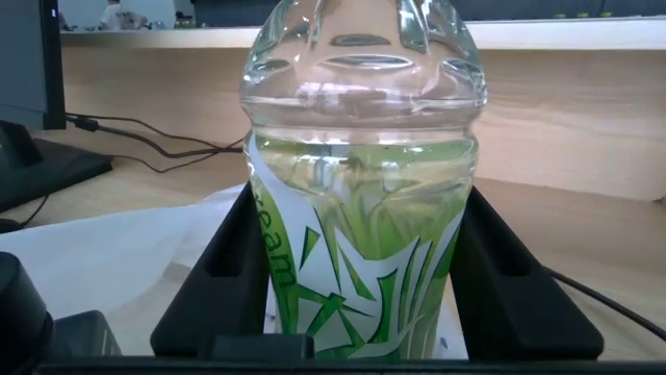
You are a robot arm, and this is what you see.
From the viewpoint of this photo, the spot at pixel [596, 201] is 0.331 meters away.
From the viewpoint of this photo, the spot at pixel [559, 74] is 0.317 meters away.
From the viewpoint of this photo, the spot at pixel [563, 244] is 0.276 meters away.
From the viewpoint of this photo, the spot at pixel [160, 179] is 0.415 meters away.
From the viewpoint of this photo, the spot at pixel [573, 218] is 0.307 meters away.
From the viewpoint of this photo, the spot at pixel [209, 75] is 0.478 meters away.
